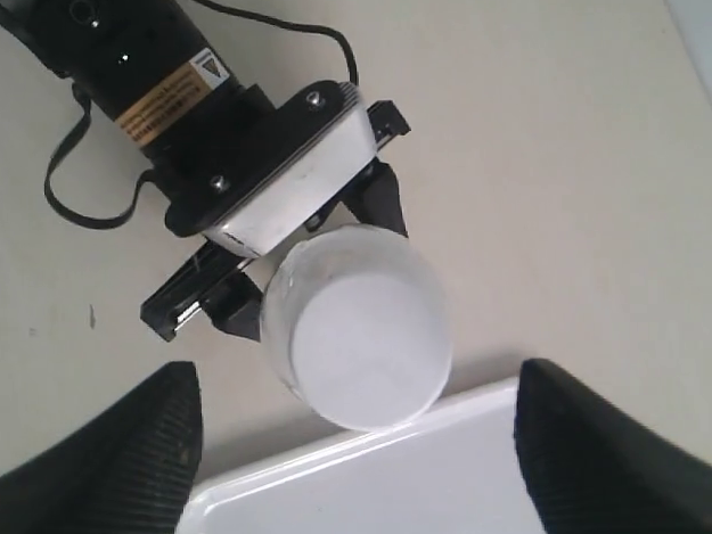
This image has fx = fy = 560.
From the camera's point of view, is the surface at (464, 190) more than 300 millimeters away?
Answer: Yes.
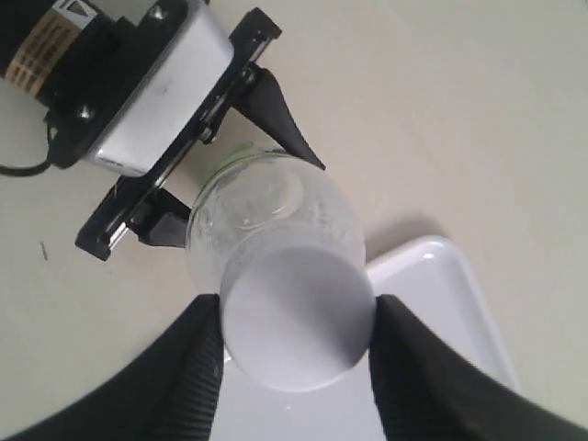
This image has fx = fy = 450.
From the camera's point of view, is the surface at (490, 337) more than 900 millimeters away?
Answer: No.
